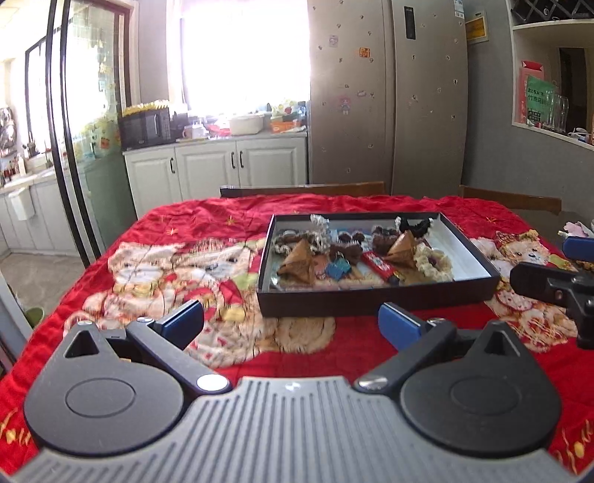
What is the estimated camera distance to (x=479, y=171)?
1.290 metres

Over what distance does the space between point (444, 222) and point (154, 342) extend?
501 millimetres

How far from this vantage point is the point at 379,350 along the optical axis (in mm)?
263

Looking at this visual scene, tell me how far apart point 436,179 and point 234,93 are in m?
1.632

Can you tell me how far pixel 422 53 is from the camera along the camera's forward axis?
110.4cm

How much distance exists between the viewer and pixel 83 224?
145.3 centimetres

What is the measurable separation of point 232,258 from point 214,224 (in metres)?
0.135

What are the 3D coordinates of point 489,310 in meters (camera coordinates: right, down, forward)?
(0.259, 0.098, 0.289)

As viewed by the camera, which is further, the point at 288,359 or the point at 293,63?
the point at 293,63

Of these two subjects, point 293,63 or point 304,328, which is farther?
point 293,63

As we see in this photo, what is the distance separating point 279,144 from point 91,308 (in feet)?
5.169

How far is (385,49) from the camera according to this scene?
1116 millimetres

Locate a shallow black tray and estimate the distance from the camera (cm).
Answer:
(371, 301), 30.0 cm

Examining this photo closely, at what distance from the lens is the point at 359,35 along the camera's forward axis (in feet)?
3.573

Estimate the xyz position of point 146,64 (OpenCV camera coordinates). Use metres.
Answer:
(-1.234, -1.434, 1.736)

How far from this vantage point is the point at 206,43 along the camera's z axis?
5.834 feet

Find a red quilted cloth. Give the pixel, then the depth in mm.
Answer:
(208,223), 538 mm

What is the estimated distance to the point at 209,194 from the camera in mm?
1860

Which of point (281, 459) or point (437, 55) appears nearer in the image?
point (281, 459)
